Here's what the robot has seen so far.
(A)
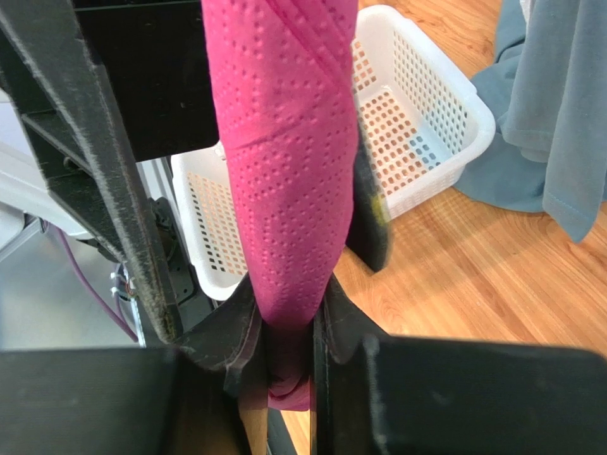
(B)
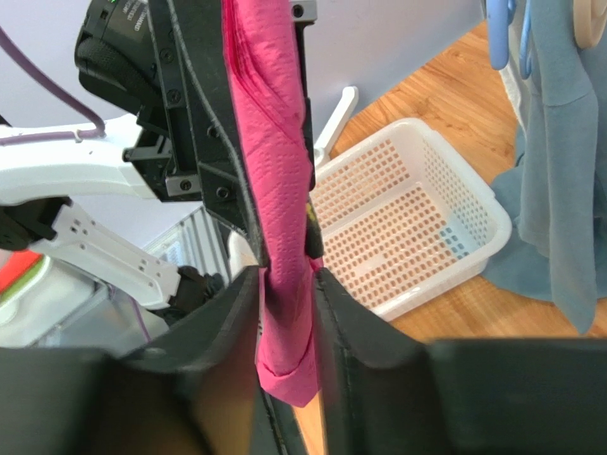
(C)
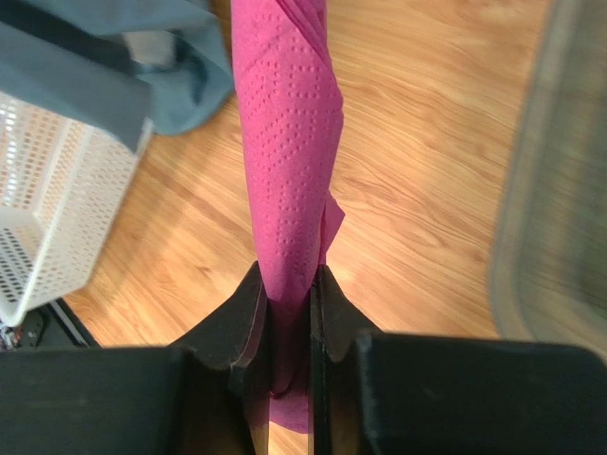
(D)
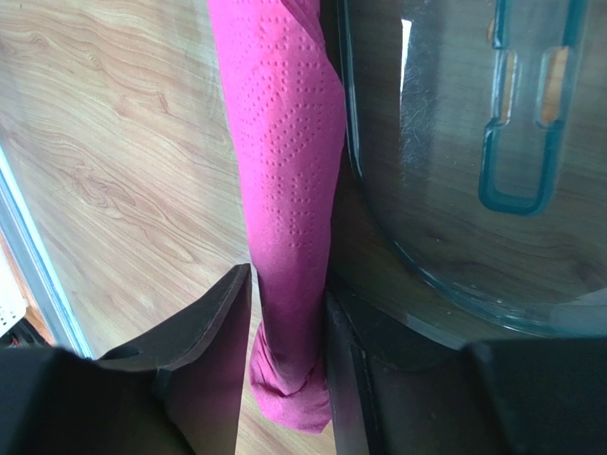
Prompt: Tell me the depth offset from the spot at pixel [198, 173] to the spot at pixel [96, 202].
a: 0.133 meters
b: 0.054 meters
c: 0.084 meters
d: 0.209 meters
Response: c

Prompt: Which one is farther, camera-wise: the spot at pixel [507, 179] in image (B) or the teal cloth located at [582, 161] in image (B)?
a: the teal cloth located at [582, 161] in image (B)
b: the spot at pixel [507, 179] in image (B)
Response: b

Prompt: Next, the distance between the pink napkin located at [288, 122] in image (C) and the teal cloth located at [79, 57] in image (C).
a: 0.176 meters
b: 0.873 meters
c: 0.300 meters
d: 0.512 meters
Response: c

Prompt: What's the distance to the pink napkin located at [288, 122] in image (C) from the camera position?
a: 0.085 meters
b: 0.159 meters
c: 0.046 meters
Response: a

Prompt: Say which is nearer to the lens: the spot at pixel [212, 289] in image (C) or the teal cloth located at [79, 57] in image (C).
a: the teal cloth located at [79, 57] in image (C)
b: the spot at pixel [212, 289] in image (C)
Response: a

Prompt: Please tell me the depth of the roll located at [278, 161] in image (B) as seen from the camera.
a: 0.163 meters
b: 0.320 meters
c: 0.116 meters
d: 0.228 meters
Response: c

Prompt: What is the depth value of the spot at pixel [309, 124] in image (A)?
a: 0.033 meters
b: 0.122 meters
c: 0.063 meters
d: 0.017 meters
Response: c

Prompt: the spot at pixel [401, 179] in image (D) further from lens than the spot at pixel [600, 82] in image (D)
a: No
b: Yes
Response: b

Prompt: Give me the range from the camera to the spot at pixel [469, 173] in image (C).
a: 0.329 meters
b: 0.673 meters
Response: a

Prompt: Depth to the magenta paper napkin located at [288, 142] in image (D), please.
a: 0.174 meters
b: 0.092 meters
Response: b

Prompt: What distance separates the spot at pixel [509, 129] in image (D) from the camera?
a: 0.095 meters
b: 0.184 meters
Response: a

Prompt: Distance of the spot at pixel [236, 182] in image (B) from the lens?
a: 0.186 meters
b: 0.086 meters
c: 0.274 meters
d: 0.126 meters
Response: a

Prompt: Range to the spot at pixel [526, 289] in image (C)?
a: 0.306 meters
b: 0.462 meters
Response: a

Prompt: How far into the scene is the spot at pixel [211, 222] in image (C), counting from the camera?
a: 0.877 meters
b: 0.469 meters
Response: b

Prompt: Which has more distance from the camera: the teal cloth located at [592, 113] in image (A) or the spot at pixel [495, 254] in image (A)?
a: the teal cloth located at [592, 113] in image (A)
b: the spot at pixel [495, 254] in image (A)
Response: b

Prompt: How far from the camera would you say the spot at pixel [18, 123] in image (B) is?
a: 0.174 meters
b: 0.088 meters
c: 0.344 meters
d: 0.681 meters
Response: d

